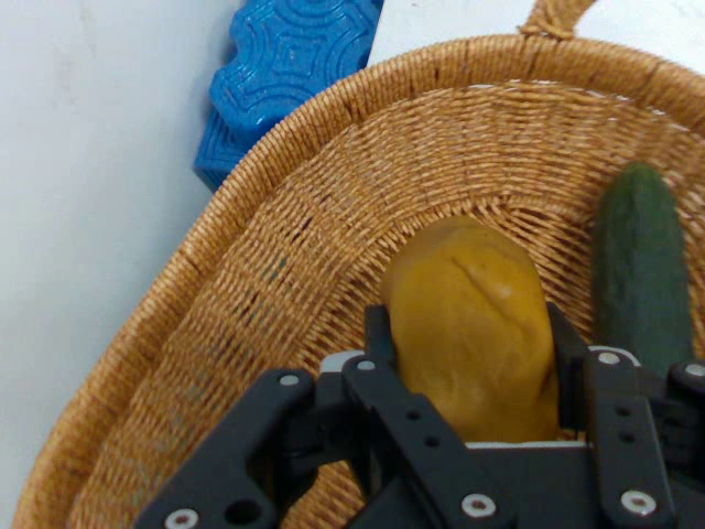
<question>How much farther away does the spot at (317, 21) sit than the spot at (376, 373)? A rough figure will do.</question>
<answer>0.34 metres</answer>
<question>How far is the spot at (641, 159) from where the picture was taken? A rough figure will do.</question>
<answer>0.30 metres</answer>
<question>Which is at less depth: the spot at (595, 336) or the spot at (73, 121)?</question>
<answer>the spot at (595, 336)</answer>
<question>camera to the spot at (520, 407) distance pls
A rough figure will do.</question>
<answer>0.16 metres</answer>
